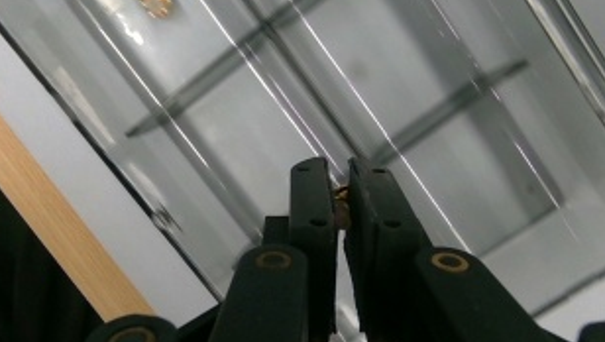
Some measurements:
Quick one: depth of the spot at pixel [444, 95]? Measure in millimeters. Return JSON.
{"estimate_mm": 160}
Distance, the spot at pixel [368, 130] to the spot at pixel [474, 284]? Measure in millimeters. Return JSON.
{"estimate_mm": 104}
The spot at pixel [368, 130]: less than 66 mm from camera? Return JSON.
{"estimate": false}
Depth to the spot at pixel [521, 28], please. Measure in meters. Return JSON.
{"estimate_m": 0.154}
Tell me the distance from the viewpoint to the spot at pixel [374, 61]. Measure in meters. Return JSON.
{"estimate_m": 0.159}
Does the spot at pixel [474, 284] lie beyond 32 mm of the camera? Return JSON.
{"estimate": true}
